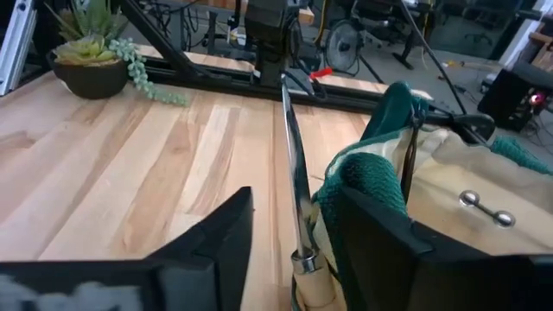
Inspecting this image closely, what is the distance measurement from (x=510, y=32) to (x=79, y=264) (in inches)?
211.19

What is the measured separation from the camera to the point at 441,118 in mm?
522

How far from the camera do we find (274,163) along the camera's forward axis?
0.36m

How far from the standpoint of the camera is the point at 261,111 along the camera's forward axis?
463 millimetres

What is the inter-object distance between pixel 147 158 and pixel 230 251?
0.953 ft

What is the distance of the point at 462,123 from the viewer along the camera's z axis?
20.18 inches

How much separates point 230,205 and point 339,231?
0.04 metres

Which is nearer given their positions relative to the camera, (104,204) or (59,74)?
(104,204)

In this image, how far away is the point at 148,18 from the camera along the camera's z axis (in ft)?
1.41

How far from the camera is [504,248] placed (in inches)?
5.58

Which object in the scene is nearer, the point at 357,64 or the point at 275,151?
the point at 275,151

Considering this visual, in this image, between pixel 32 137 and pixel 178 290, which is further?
pixel 32 137

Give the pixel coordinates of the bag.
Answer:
(449, 180)

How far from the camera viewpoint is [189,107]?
434mm

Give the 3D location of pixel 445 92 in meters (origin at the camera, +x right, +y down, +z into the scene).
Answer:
(1.881, -0.675, 3.095)

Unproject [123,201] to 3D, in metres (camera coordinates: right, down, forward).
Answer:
(-0.146, 0.046, 0.269)

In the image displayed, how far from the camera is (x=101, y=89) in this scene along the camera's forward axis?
1.297ft

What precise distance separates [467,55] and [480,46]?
193mm

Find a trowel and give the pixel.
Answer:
(293, 155)
